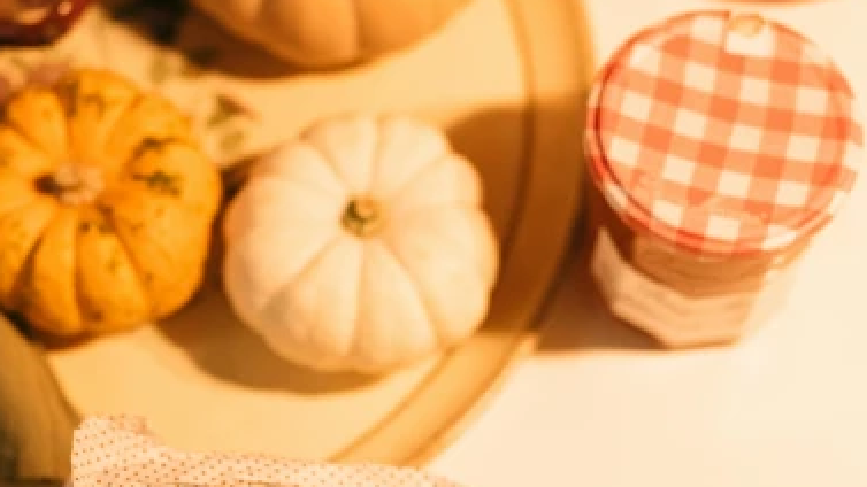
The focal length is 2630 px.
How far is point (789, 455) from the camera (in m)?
0.761
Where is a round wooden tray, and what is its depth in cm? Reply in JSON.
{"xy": [265, 104], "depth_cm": 80.4}
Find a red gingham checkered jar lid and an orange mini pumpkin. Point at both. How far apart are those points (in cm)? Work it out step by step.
Red gingham checkered jar lid: at (723, 134), depth ≈ 71.9 cm
Orange mini pumpkin: at (86, 205), depth ≈ 74.8 cm
Offset in the image plane ≈ 17.8 cm
Depth offset = 74.8 - 71.9 = 2.9 cm
Total distance = √(offset in the image plane² + depth offset²) = √(17.8² + 2.9²) = 18.0 cm
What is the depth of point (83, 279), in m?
0.742
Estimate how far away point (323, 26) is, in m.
0.770
